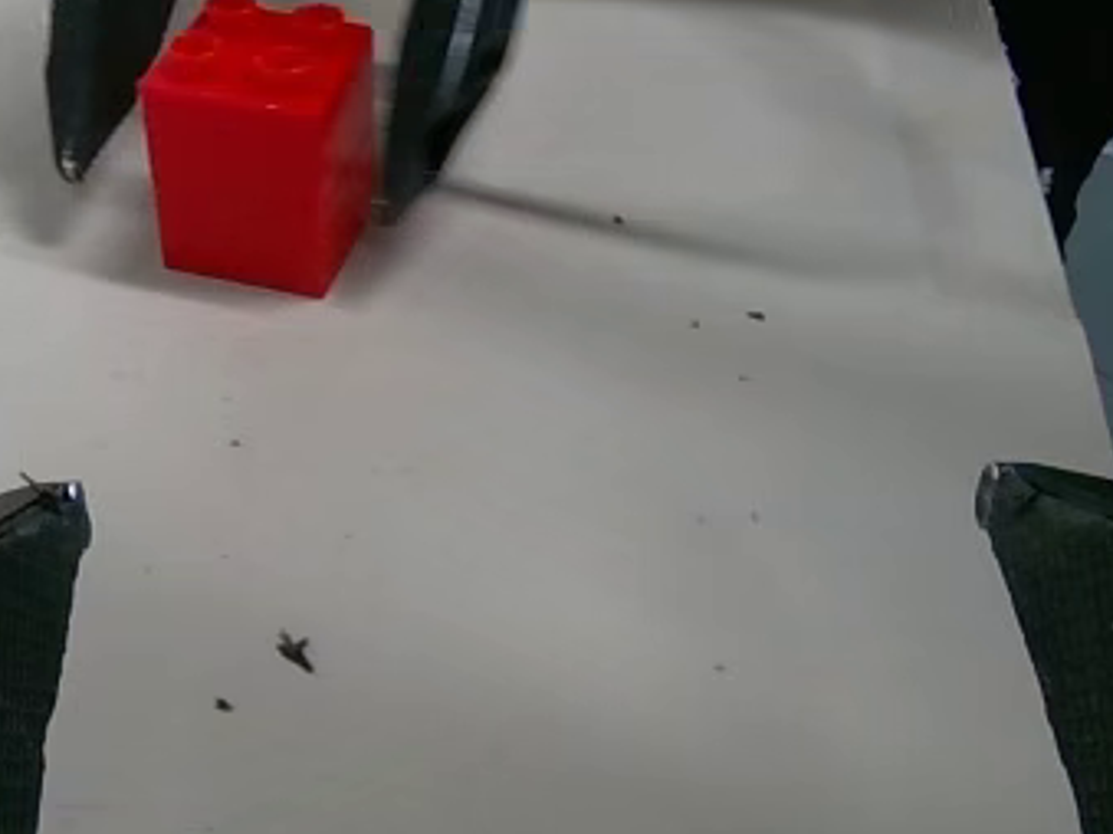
Does the red cube near <261, 96> have a width larger than 60 mm?
a. Yes
b. No
Answer:
b
What depth would a depth sensor at the camera report for the red cube near <261, 96>?
a. 348 mm
b. 206 mm
c. 585 mm
Answer:
b
